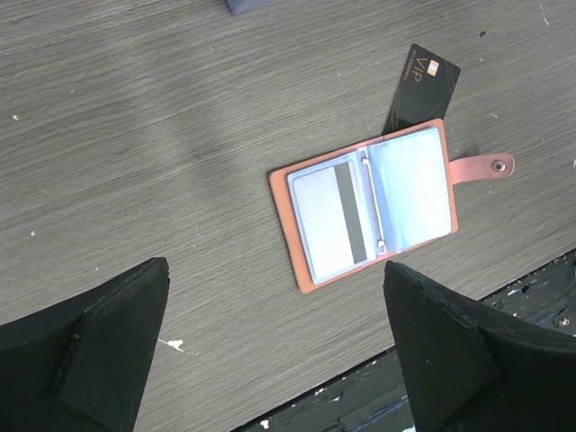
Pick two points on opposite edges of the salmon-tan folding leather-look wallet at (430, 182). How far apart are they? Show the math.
Physical size ≈ 20.2 cm
Opposite edges: (284, 233), (510, 155)
Apparent size = √((510 - 284)² + (233 - 155)²) = 239 px
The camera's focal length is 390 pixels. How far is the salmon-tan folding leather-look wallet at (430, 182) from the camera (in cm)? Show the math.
Depth = focal length × physical size / apparent size = 390 × 20.2 / 239 = 33.0 cm
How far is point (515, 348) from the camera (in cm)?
6.5
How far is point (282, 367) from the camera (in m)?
0.338
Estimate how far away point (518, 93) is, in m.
0.354
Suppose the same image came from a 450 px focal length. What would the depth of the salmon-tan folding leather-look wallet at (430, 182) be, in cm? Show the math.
Depth = focal length × physical size / apparent size = 450 × 20.2 / 239 = 38.0 cm
